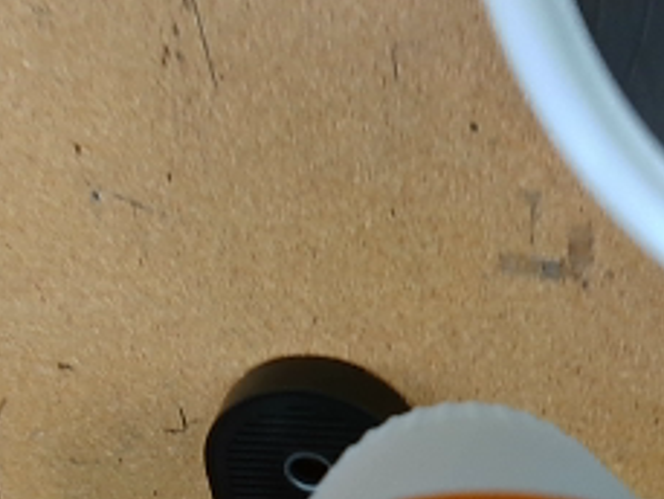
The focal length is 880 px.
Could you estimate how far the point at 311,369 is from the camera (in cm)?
46.9

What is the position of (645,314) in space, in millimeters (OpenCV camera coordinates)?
(152, 32, 422)

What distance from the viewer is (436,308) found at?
44.8cm

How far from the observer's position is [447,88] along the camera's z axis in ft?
1.273

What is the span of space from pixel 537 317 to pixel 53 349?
0.274 metres

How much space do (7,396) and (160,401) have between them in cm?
9.8

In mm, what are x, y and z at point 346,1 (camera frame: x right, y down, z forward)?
(6, -105, 379)

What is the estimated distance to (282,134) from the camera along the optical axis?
418mm

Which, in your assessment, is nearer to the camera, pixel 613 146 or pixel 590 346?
pixel 613 146

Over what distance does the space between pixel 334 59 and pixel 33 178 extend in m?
0.173

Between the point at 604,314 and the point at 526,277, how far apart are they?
0.043m

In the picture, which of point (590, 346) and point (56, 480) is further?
point (56, 480)

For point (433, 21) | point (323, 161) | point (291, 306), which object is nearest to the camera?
point (433, 21)

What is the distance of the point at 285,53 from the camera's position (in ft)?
1.304

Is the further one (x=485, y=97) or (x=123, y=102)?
(x=123, y=102)

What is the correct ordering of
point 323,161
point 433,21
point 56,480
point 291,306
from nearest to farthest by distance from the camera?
point 433,21 → point 323,161 → point 291,306 → point 56,480

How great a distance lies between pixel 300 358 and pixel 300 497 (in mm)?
81

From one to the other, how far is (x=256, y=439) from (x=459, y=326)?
0.126 m

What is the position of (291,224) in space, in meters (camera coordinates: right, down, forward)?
(-0.020, -0.012, 0.442)

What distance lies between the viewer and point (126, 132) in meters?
0.436

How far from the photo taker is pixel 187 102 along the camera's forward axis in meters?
0.421

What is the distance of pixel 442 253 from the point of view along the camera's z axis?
430 mm

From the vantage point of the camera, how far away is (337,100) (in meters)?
0.403
